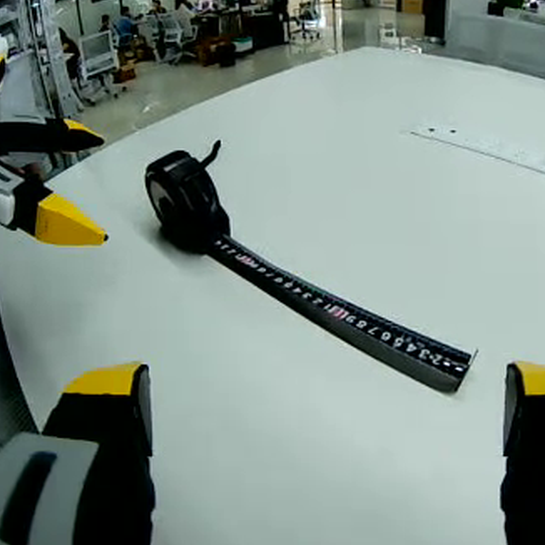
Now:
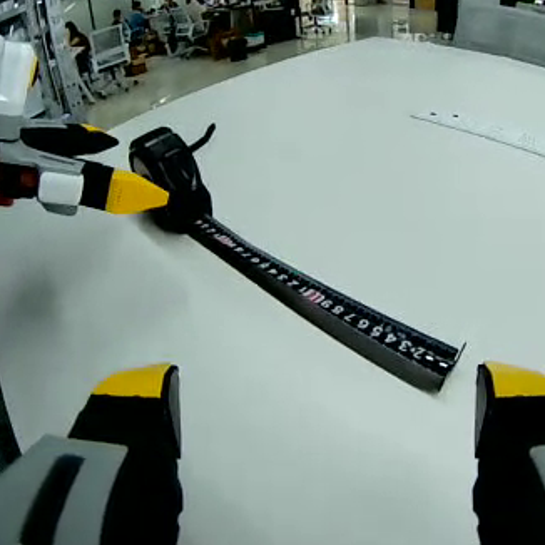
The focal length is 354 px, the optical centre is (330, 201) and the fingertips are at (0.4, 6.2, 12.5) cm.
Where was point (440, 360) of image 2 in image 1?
[456, 365]
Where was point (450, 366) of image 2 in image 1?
[465, 370]
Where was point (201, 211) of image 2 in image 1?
[219, 232]
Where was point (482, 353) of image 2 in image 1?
[490, 358]
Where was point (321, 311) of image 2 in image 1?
[345, 326]
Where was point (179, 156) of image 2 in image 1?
[199, 179]
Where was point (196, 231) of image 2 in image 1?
[217, 252]
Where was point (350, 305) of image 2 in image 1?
[371, 319]
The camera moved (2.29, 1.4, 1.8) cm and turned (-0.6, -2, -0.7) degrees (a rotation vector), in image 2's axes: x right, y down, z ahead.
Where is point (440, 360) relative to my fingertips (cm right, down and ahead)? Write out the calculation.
In image 1: (456, 365)
Lens distortion: too large to triangulate
Depth ~ 17.9 cm
Right of the camera ~ 6.2 cm
Down from the camera ~ 8.9 cm
Offset = (right, down, depth) - fingertips = (6.2, 8.9, 17.9) - (0.4, 6.2, 12.5) = (5.8, 2.7, 5.4) cm
Would closing now pinch that exact spot? no
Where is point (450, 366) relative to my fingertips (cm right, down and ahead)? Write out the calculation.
In image 1: (465, 370)
Lens distortion: too large to triangulate
Depth ~ 17.6 cm
Right of the camera ~ 6.8 cm
Down from the camera ~ 9.3 cm
Offset = (right, down, depth) - fingertips = (6.8, 9.3, 17.6) - (0.4, 6.2, 12.5) = (6.4, 3.1, 5.1) cm
Would closing now pinch that exact spot? no
